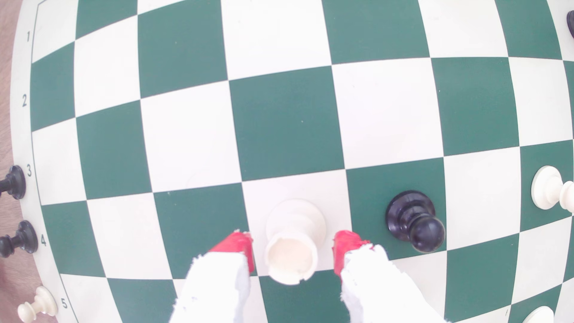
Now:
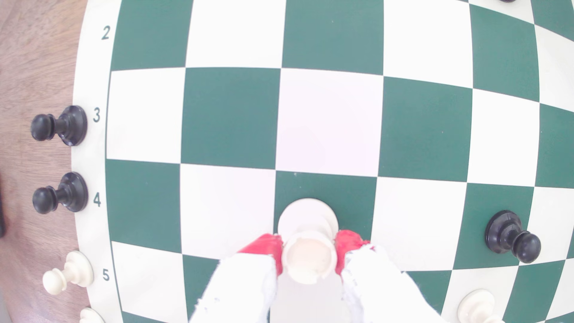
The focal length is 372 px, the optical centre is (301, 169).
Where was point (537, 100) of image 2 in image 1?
[427, 55]
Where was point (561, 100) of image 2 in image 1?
[465, 47]
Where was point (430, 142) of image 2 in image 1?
[290, 135]
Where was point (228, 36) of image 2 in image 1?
[99, 82]
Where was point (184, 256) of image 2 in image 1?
[108, 279]
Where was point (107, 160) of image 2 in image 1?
[42, 206]
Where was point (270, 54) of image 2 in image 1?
[130, 89]
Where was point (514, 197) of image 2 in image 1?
[415, 174]
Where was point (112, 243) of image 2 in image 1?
[61, 275]
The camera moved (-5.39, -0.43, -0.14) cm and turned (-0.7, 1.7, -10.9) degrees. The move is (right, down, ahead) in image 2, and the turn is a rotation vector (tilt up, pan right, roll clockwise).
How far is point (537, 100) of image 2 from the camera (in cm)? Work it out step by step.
Same point in image 1: (427, 55)
Lens distortion: too large to triangulate
Depth by eye ~ 12.7 cm
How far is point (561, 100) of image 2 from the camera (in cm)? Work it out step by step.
Same point in image 1: (465, 47)
Lens distortion: too large to triangulate
Depth by eye ~ 12.6 cm
